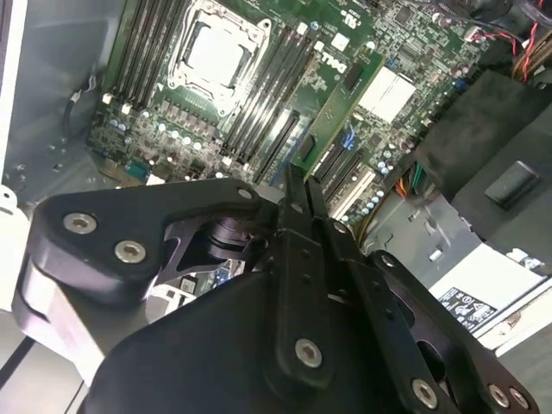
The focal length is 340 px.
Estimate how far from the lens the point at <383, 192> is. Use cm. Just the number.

38.6

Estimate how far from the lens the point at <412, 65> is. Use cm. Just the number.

32.3

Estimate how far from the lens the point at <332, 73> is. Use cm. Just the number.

33.1

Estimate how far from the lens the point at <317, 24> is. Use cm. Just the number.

30.8

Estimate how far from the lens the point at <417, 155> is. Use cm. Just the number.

33.5

